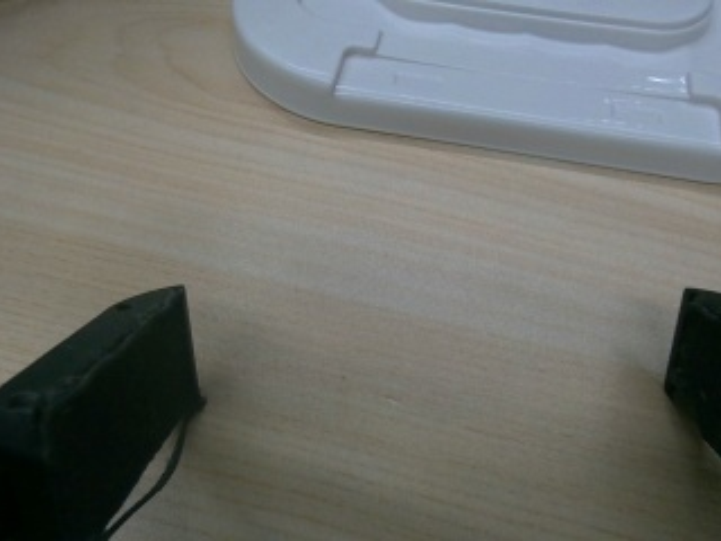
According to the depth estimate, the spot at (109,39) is 14.8 cm from the camera.
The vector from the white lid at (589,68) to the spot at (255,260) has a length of 10.1 cm.
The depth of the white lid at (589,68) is 12.8 cm.
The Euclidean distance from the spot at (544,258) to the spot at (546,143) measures 3.1 cm.
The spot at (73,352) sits 6.5 cm from the camera.
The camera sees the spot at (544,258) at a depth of 10.9 cm.
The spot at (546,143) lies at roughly 11.9 cm from the camera.
